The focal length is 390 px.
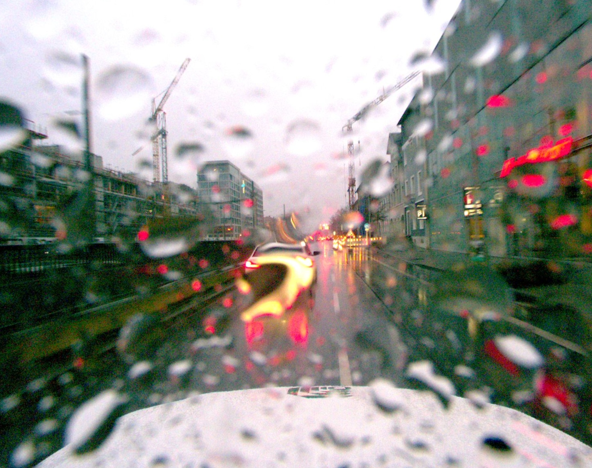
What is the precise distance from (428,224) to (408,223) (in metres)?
9.74

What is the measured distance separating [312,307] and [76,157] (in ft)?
258

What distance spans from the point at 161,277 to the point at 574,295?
30.9 feet

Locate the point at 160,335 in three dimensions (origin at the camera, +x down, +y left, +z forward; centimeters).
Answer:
(163, 221, 654)

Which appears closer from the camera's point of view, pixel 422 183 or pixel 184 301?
pixel 184 301

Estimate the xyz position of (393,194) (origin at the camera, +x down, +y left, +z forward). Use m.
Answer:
(-5.81, -14.50, 57.77)

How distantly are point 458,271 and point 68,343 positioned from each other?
567 inches

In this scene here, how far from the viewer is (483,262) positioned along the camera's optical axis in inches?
632

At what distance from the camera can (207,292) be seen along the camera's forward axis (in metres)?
10.1

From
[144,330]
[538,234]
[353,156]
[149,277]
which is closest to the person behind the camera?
[144,330]

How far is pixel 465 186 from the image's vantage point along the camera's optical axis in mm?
24399

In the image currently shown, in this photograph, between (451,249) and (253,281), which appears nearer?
(253,281)

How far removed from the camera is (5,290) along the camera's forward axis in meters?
4.36

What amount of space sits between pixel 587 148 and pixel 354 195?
25157 mm

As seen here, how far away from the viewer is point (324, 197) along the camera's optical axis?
130ft

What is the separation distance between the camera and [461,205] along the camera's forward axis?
94.6ft

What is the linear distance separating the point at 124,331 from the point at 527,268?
11.0m

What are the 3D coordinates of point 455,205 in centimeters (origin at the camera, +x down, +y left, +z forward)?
(-217, -1235, 2985)

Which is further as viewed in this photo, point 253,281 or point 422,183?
point 422,183

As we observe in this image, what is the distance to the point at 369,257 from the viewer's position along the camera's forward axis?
48365 mm

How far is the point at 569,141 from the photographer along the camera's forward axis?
15131 mm

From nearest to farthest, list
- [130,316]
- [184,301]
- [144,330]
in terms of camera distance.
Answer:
[144,330] → [130,316] → [184,301]

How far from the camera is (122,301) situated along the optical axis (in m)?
6.53
